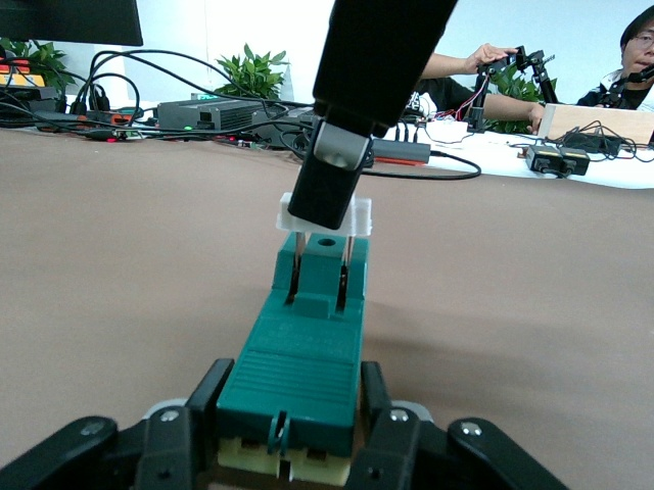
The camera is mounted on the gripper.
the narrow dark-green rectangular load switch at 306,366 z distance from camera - 5 inches
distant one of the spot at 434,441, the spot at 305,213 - The spot at 305,213
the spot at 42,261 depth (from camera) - 10 inches
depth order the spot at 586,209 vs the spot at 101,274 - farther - The spot at 586,209
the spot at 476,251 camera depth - 13 inches
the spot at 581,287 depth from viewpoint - 11 inches
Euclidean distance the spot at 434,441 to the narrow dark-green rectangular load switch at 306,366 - 2 inches
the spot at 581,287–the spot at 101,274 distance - 13 inches
